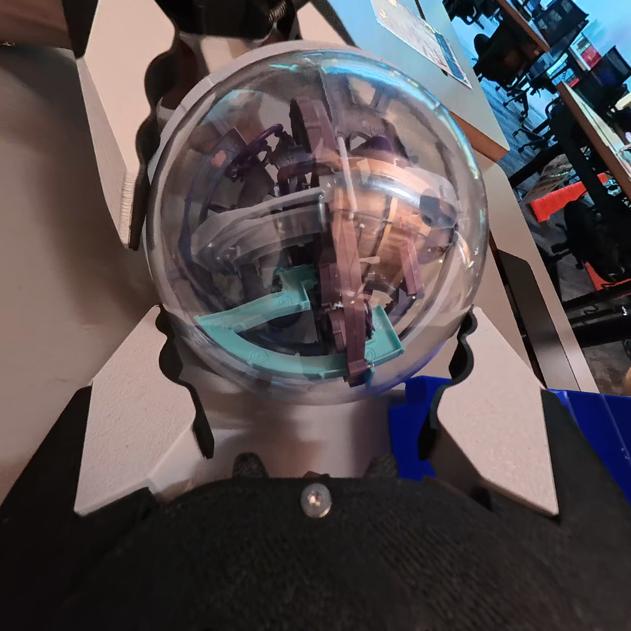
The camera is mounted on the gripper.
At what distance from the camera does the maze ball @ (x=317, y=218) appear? 9.0cm.
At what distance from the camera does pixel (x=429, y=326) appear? 10.2cm.
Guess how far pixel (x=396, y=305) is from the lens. 9.7cm.
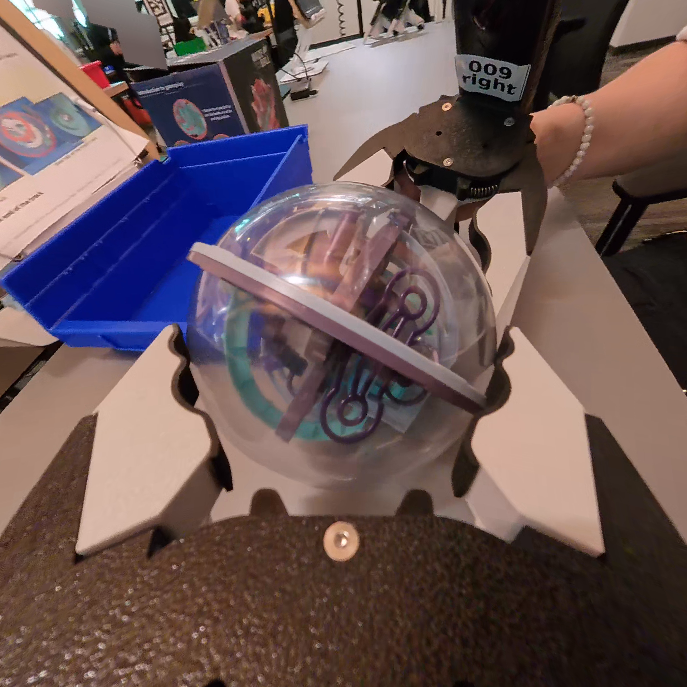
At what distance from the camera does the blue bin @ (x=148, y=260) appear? 37.0cm.
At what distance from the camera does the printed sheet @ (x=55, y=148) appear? 31.6cm.
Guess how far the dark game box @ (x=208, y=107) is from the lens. 45.0cm.
